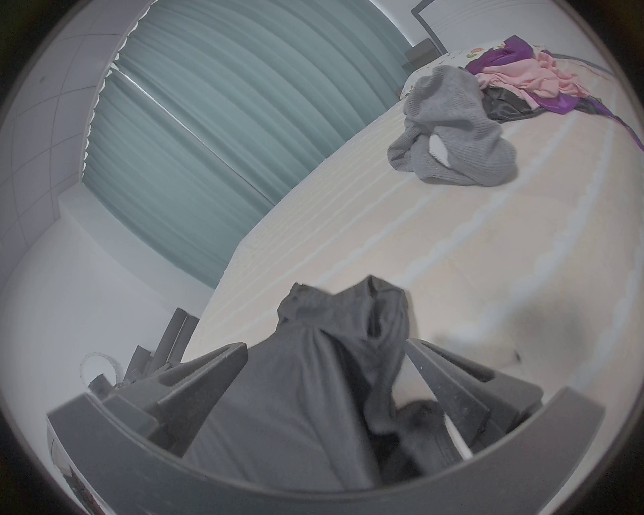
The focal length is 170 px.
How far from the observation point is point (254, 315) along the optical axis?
1.127 ft

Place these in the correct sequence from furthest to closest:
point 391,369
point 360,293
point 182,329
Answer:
point 182,329
point 360,293
point 391,369

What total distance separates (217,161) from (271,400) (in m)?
1.66

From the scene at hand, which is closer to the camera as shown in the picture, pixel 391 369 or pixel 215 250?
pixel 391 369

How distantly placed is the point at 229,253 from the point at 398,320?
208.9cm

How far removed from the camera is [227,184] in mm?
1365

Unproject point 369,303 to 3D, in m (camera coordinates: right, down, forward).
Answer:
(0.044, 0.043, 0.156)

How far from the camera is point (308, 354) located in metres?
0.17

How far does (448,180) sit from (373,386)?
235mm

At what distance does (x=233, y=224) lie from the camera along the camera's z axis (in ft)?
5.34

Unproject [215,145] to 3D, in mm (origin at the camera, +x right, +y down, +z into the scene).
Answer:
(-875, -914, 1131)

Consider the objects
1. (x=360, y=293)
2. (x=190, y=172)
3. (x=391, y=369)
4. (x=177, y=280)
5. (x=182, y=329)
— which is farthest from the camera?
(x=177, y=280)

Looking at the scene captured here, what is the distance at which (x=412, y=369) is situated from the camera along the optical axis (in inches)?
3.97

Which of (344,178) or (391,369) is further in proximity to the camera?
(344,178)

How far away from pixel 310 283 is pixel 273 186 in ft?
4.42

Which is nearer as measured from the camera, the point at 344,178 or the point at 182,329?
the point at 344,178

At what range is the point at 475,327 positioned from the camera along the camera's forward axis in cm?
9.3

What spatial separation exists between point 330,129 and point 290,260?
3.975ft

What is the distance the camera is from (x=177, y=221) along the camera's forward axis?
1.57 m

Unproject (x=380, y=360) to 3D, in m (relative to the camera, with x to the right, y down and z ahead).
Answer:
(0.046, 0.081, 0.121)

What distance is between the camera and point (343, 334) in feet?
0.51

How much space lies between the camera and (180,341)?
5.022 feet

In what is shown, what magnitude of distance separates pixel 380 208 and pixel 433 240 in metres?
0.12
